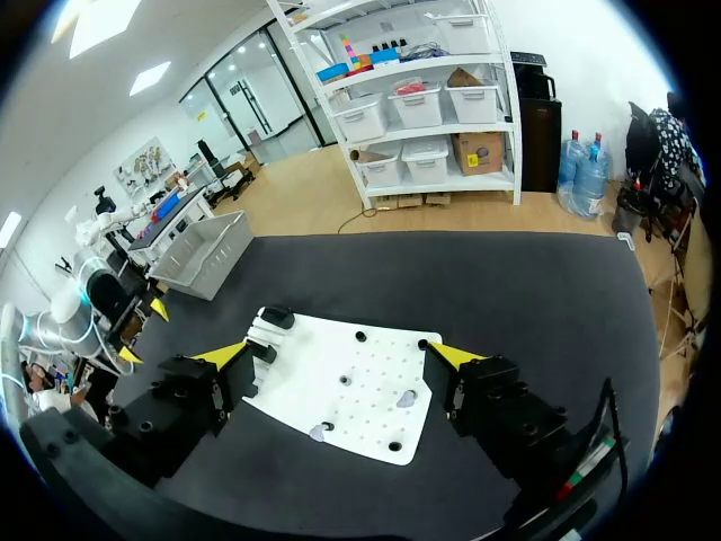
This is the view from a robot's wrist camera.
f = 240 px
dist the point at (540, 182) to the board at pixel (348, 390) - 1.820 metres
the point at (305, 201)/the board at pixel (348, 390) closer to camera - The board at pixel (348, 390)
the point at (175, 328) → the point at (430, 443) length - 0.596 metres
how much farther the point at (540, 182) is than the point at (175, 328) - 0.730 metres
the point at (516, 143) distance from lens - 1.020 metres
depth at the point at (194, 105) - 3.319 metres
